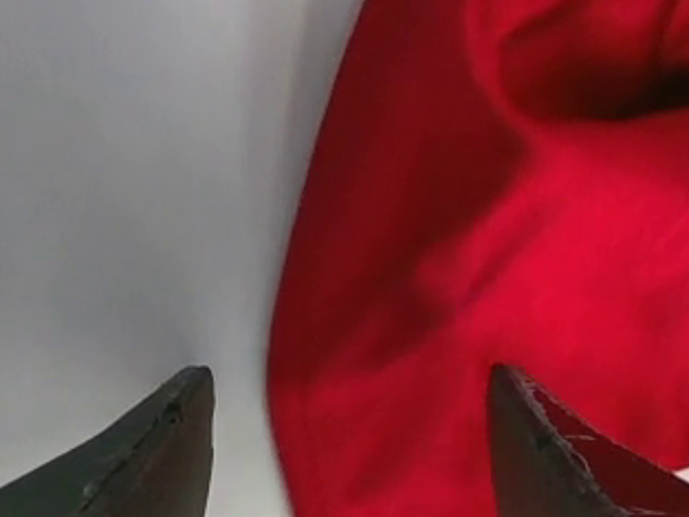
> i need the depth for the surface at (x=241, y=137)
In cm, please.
Estimated at 15.2 cm.
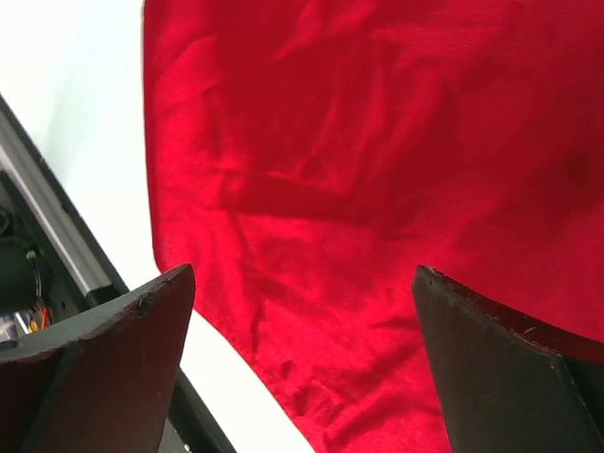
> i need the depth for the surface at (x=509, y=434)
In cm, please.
Estimated at 8.0 cm.
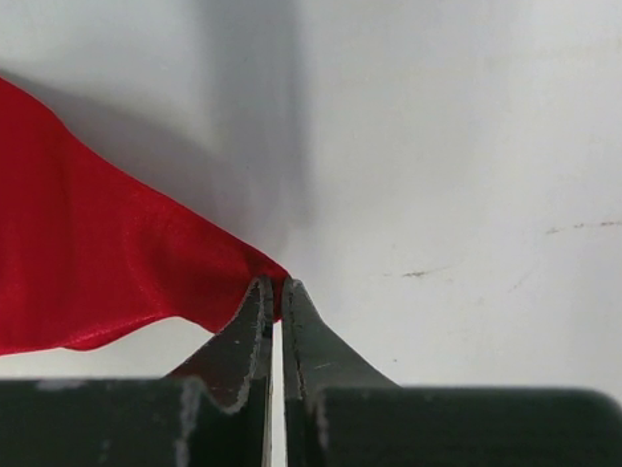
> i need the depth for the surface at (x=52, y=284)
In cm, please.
Estimated at 16.6 cm.
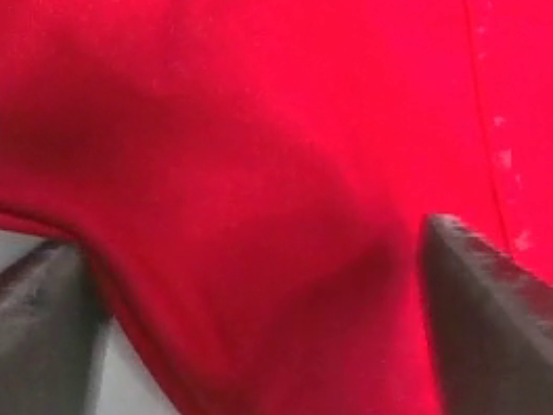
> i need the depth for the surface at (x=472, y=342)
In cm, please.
Estimated at 12.0 cm.
